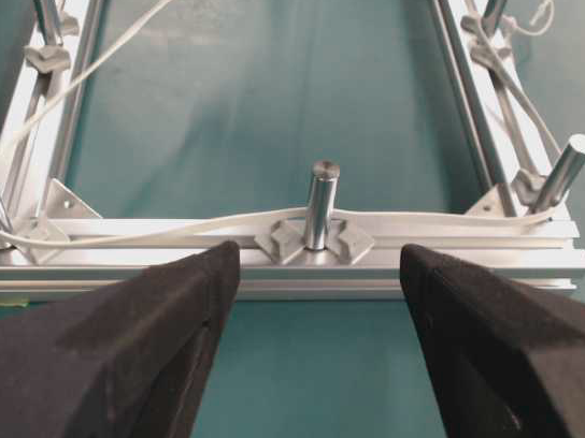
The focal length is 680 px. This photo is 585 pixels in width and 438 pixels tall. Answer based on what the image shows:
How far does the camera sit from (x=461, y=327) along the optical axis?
112 mm

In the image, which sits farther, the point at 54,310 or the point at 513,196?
the point at 513,196

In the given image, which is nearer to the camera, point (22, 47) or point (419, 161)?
point (419, 161)

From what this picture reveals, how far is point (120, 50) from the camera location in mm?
471

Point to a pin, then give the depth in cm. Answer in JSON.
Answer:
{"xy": [320, 203], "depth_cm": 30.9}

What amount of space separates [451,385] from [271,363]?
20.8 cm

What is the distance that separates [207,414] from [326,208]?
0.358 feet

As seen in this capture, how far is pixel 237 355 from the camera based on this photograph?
0.332 m

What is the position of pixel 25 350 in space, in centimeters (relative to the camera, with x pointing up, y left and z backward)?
(-1.8, 3.6, -9.2)

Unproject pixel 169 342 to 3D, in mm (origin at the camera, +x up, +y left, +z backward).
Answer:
(-21, 21, -116)

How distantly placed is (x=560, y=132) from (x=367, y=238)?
0.636 ft

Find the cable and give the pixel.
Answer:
(176, 232)

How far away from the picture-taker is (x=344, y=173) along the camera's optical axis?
415 mm

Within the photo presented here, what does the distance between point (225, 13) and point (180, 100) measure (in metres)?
0.102

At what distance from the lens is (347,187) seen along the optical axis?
408 mm

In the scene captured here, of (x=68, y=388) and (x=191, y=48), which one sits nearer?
(x=68, y=388)

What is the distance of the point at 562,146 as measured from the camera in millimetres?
446

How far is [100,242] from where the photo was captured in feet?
1.085

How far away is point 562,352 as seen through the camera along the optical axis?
8.8cm
